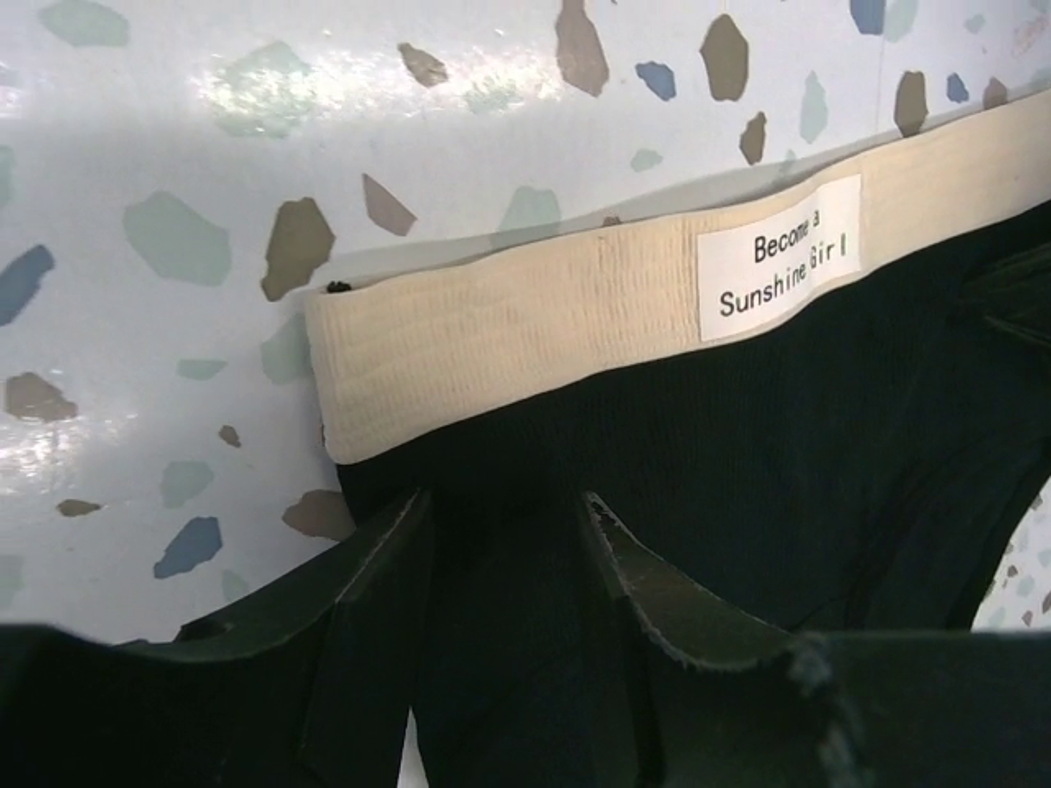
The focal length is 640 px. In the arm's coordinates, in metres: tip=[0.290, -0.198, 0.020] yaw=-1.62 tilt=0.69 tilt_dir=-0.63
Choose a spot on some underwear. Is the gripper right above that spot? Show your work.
Underwear: pixel (838, 460)
Spot straight below the gripper: (489, 492)
Offset right in the picture ~ 0.122 m
Offset up in the picture ~ -0.012 m (measured parallel to the ground, though from here the point appears above the landing spot)
Picture right, in the arm's axes = (cos(yaw), sin(yaw)) = (cos(-1.62), sin(-1.62)) = (-0.049, -0.999)
Picture up, in the arm's axes = (-sin(yaw), cos(yaw)) = (0.999, -0.049)
Move = offset right * picture right + offset up * picture up = 0.122 * (-0.049, -0.999) + (-0.012) * (0.999, -0.049) = (-0.018, -0.121) m
Target = tip + move = (0.290, -0.198) + (-0.018, -0.121) = (0.272, -0.319) m
Length of the move = sqrt((-0.018)**2 + (-0.121)**2) = 0.122 m
Lined up (within 0.02 m)? 0.122 >= 0.02, so no
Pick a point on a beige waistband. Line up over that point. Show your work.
Beige waistband: pixel (421, 352)
Spot straight below the gripper: (489, 492)
Offset right in the picture ~ -0.016 m
Offset up in the picture ~ 0.036 m
Picture right, in the arm's axes = (cos(yaw), sin(yaw)) = (cos(-1.62), sin(-1.62)) = (-0.049, -0.999)
Picture up, in the arm's axes = (-sin(yaw), cos(yaw)) = (0.999, -0.049)
Move = offset right * picture right + offset up * picture up = -0.016 * (-0.049, -0.999) + 0.036 * (0.999, -0.049) = (0.037, 0.014) m
Target = tip + move = (0.290, -0.198) + (0.037, 0.014) = (0.327, -0.184) m
Length of the move = sqrt(0.037**2 + 0.014**2) = 0.040 m
Lined up to begin with (within 0.02 m)? 0.040 >= 0.02, so no
